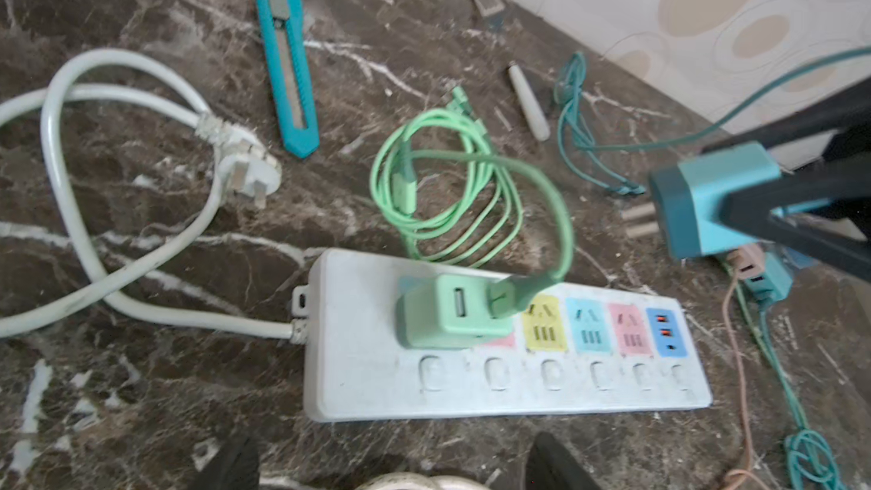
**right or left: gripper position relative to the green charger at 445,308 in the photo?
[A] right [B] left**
B

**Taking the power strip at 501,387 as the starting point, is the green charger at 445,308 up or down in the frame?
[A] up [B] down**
A

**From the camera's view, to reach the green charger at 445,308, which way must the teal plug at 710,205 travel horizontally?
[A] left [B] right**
A

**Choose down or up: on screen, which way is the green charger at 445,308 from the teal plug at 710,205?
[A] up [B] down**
B

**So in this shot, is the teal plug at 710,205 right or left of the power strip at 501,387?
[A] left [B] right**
B

